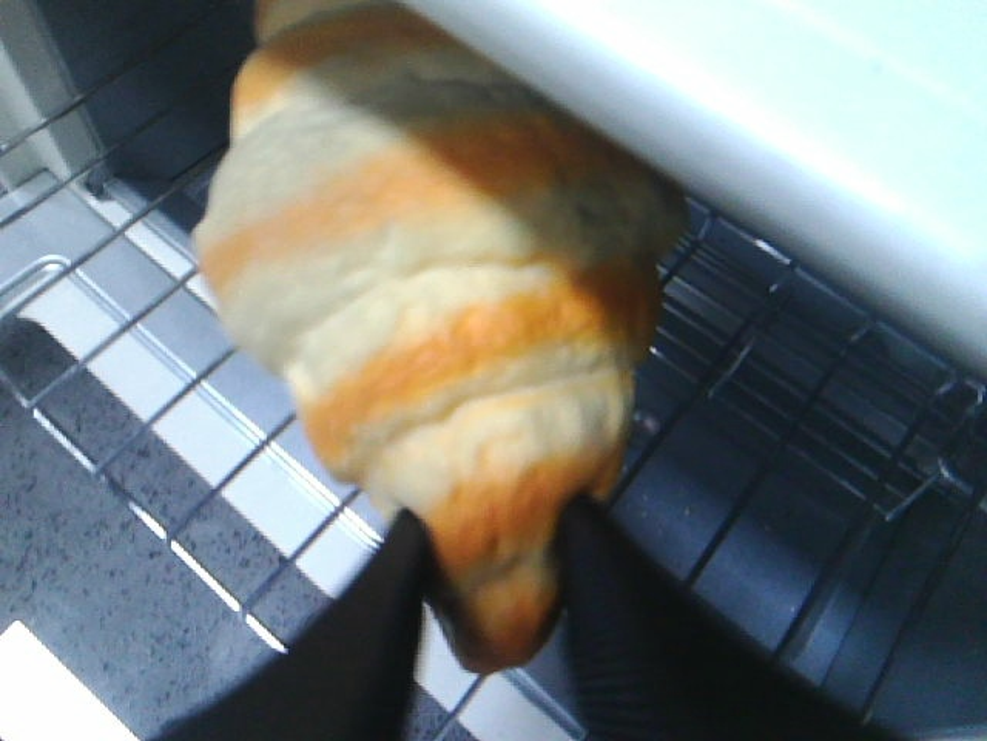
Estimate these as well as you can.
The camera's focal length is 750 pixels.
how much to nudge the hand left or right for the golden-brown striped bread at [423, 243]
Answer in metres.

My estimate is 0.012 m to the left.

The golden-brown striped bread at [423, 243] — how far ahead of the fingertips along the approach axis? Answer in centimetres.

Around 1.4 cm forward.

